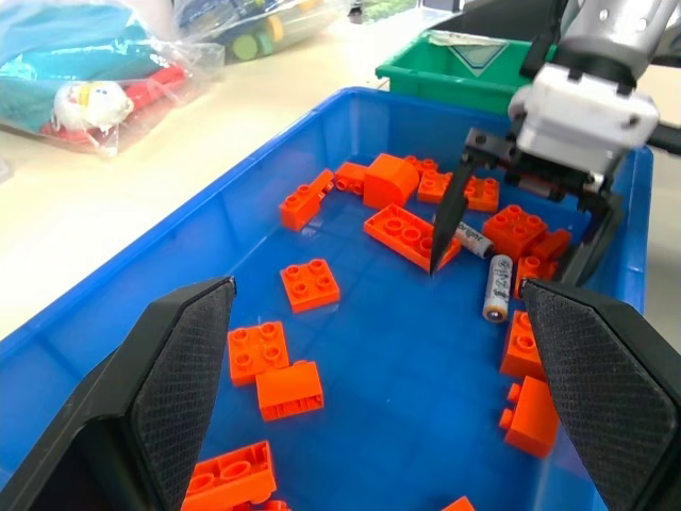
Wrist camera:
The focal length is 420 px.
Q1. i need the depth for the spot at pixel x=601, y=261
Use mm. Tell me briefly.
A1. 217 millimeters or so.

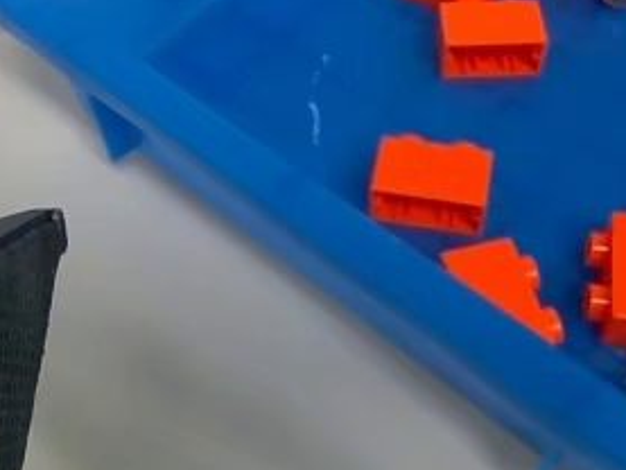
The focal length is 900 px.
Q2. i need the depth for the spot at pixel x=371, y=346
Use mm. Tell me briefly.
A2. 230 millimeters or so.

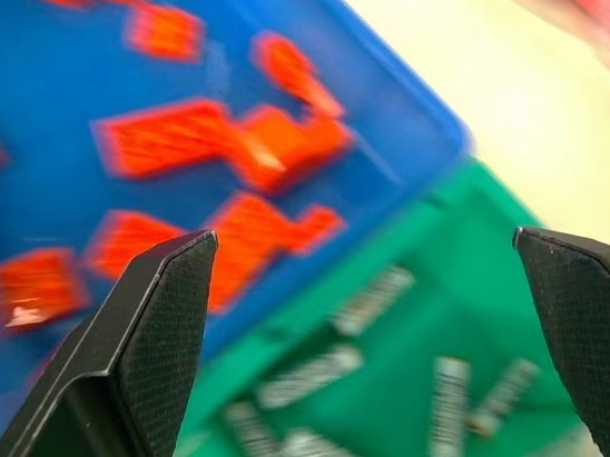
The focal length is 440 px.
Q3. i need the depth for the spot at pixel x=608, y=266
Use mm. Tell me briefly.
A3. 72 millimeters or so.

